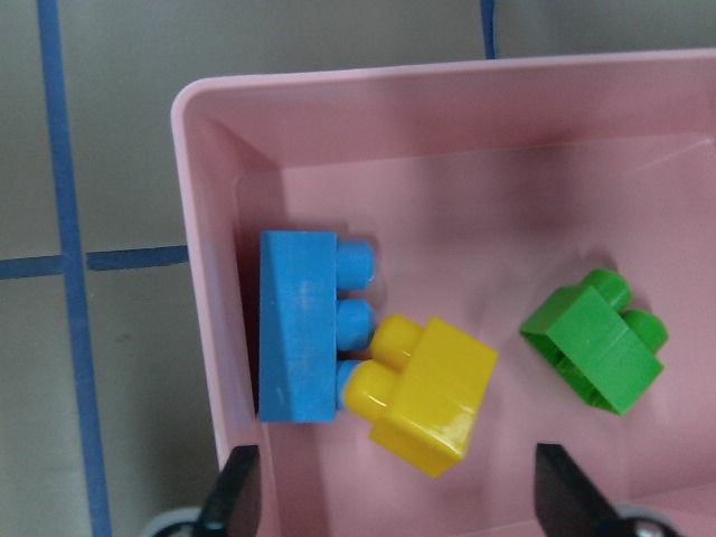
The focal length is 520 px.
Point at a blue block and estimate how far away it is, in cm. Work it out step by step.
Location: (309, 324)
Endpoints: (317, 233), (317, 421)
Apparent size = 421 - 233 = 188 px
Real size ≈ 9.2 cm
Depth = focal length × real size / apparent size = 520 × 9.2 / 188 = 25.4 cm
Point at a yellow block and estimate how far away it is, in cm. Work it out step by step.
Location: (421, 386)
Endpoints: (389, 448), (457, 328)
Apparent size = √((457 - 389)² + (448 - 328)²) = 138 px
Real size ≈ 6.6 cm
Depth = focal length × real size / apparent size = 520 × 6.6 / 138 = 24.9 cm
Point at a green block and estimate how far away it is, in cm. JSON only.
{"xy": [600, 346], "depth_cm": 27.5}
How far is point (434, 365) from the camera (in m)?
0.25
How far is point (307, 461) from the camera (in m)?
0.28
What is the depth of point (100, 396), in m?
0.27
